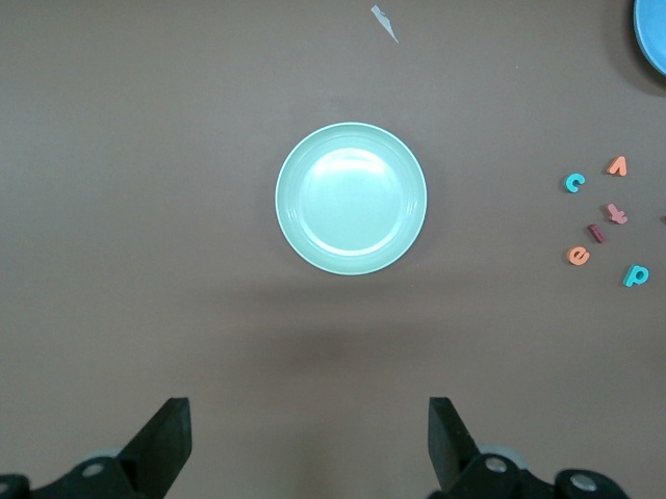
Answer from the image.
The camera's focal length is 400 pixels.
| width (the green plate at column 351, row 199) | 20 centimetres. |
